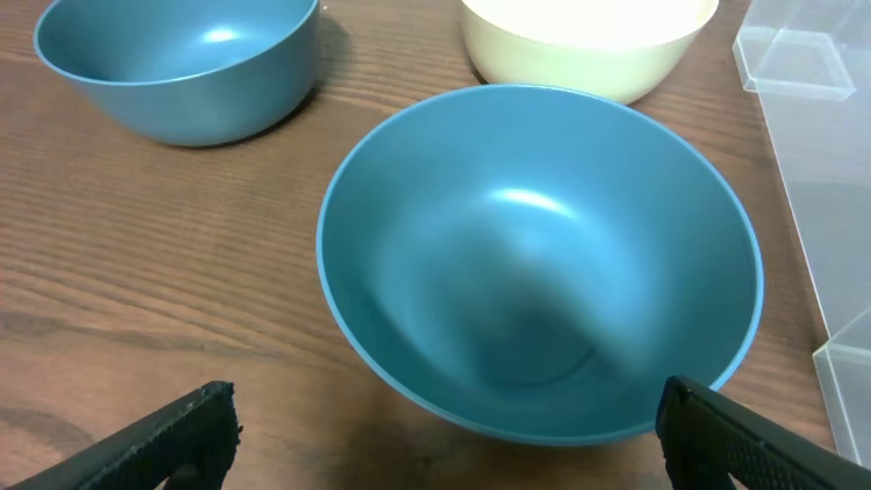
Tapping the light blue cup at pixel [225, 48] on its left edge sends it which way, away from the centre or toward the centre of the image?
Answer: Toward the centre.
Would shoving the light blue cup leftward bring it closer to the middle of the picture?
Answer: No.
